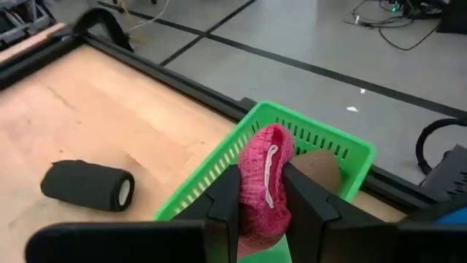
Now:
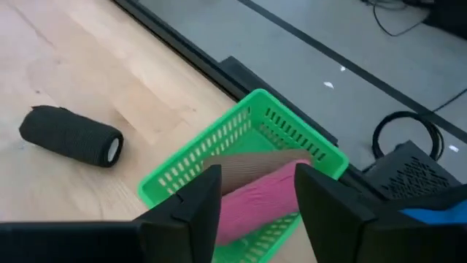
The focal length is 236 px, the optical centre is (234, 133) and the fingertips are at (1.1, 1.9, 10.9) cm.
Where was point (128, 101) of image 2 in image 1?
[140, 146]
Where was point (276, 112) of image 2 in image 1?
[285, 119]
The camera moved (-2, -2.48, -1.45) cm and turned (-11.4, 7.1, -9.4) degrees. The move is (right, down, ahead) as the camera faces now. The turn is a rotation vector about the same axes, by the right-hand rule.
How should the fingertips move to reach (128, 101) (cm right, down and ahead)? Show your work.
In image 1: (140, 146)
Lens distortion: small
With the camera's turn undone = (140, 146) rotated by (11.4, -7.1, 9.4) degrees = (105, 79)
Parallax in x = 105 − 128 = -23 px
Pixels from centre = 105 − 234 = -129 px
Depth = (focal length × move right − pixels from centre × move ahead) ÷ parallax = (236 × (-2) − (-129) × (-1.45)) ÷ (-23) = (-472 − 187.05) ÷ (-23) = -659.05 ÷ (-23) = 28.7 cm
Right of the camera = (x − centre x) × depth ÷ focal length = (128 − 234) × 28.7 ÷ 236 = -12.9 cm
Down from the camera = (y − centre y) × depth ÷ focal length = (101 − 133) × 28.7 ÷ 236 = -3.9 cm
Offset = (right, down, depth) − fingertips = (-12.9, -3.9, 28.7) − (1.1, 1.9, 10.9) = (-14.0, -5.8, 17.8) cm
If I closed now, would that point be between the fingertips? no
